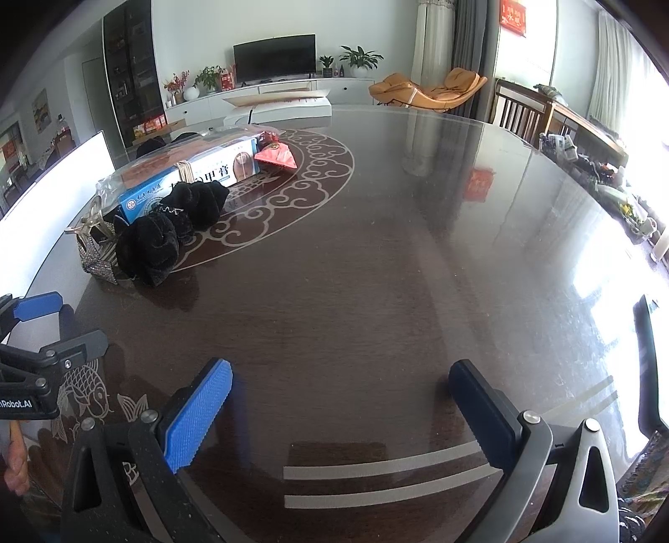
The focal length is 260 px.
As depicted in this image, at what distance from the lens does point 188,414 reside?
0.067 m

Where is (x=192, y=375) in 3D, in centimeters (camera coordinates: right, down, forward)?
(-7.4, 4.5, 11.2)

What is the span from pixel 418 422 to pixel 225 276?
0.138 meters

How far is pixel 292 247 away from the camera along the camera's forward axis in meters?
0.169

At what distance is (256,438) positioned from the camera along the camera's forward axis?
0.095 metres

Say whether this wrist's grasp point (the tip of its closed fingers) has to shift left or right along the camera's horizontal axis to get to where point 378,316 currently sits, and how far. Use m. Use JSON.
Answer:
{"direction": "right", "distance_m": 0.020}

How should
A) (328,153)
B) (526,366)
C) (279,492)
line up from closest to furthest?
1. (279,492)
2. (526,366)
3. (328,153)

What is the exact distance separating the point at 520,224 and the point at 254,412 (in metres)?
0.260

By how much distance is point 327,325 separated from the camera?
13.2 centimetres

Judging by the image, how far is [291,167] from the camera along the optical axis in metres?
0.236

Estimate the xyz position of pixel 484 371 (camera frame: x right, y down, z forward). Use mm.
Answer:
(75, 43, 113)

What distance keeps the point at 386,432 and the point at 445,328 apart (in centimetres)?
6.4

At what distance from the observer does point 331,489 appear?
0.267ft

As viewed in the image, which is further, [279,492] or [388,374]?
[388,374]

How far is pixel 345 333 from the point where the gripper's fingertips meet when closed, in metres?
0.013

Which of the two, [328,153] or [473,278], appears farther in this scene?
[328,153]

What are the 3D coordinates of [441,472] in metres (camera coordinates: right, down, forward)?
(0.045, 0.080, 0.083)

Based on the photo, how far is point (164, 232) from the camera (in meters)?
0.140

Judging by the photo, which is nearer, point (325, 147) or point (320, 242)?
point (320, 242)

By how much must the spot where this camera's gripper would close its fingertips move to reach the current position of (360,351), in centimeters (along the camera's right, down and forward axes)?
(1.0, -0.5, -0.6)

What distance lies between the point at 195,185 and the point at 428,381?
20.4 cm

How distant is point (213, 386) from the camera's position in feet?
0.293

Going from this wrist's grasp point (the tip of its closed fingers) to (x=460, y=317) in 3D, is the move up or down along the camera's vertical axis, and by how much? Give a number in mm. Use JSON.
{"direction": "up", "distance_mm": 20}

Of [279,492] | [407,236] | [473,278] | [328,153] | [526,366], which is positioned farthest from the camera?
[328,153]

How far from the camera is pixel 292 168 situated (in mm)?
237

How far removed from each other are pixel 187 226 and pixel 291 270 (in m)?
0.089

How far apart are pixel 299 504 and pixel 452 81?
2.559 meters
